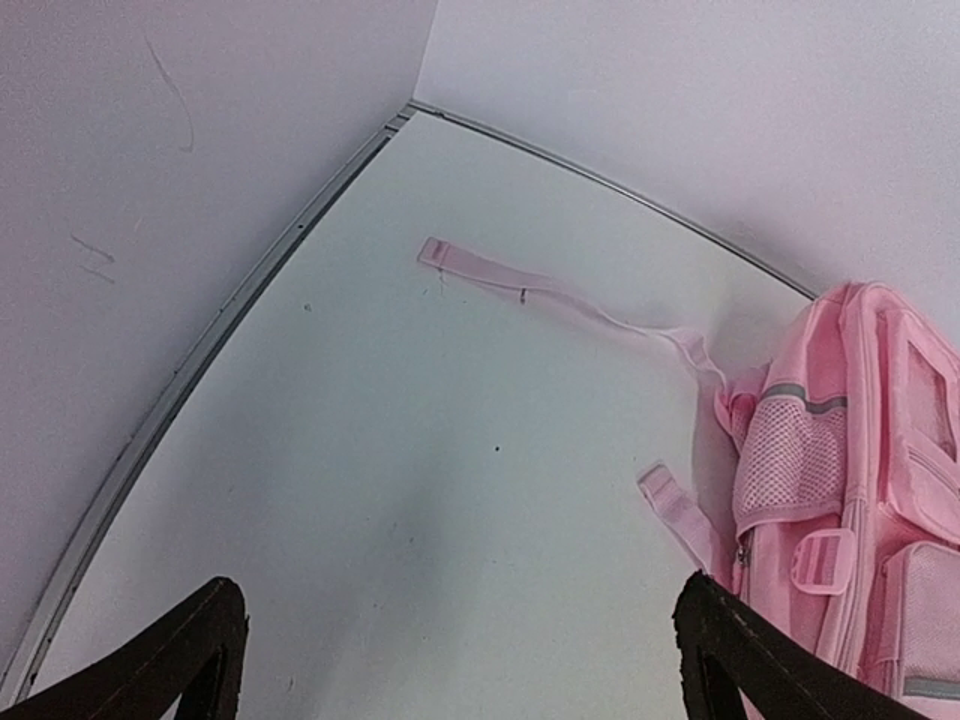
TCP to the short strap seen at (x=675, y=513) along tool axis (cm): 15.4
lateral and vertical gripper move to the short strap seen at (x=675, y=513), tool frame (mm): right: 128, then down: 127
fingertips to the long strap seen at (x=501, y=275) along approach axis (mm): 289
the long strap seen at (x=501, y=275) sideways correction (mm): right: 23
